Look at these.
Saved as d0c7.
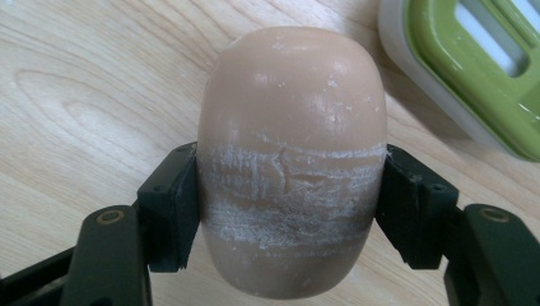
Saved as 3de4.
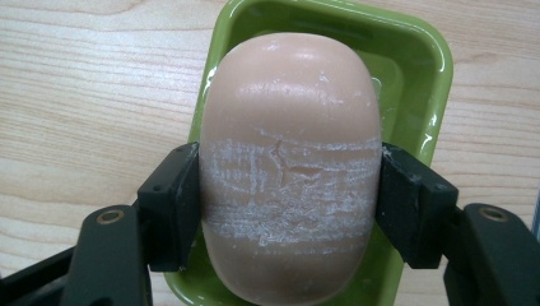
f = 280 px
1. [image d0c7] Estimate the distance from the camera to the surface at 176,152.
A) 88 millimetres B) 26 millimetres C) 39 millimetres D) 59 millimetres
A
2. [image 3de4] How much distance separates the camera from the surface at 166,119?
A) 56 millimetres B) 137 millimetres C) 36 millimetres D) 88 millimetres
B
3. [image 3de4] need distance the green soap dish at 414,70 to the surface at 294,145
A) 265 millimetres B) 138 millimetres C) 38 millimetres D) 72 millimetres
D
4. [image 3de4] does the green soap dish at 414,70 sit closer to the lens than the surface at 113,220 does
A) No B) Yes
A
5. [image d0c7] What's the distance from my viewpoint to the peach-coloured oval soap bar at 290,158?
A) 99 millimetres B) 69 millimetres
B
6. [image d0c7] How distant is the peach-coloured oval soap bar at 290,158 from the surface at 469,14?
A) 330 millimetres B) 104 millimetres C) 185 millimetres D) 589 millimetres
B
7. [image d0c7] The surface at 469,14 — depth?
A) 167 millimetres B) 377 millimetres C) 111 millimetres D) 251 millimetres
C
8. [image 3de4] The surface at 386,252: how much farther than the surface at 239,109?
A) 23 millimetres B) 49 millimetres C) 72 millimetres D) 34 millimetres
D
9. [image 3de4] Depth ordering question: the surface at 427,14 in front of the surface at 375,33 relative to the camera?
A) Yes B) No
B
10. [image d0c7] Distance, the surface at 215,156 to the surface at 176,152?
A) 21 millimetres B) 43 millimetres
A
